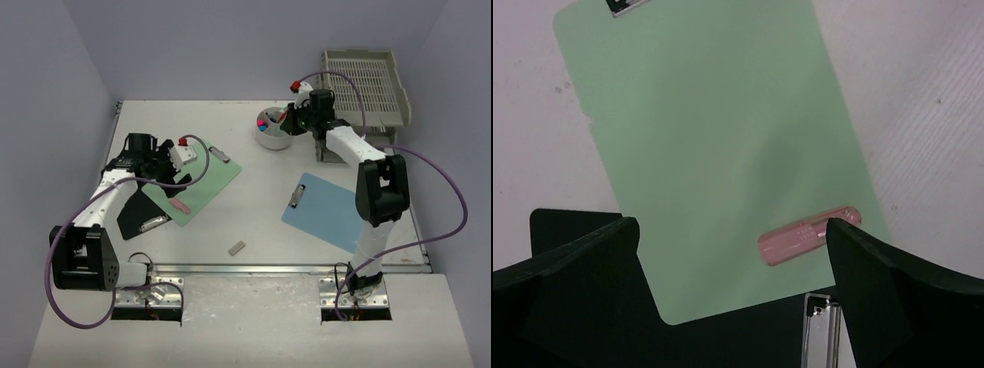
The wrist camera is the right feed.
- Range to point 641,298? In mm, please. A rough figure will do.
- about 309 millimetres
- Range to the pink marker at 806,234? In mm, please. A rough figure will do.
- about 253 millimetres
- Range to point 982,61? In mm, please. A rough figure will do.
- about 226 millimetres
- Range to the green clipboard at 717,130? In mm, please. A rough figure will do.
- about 275 millimetres
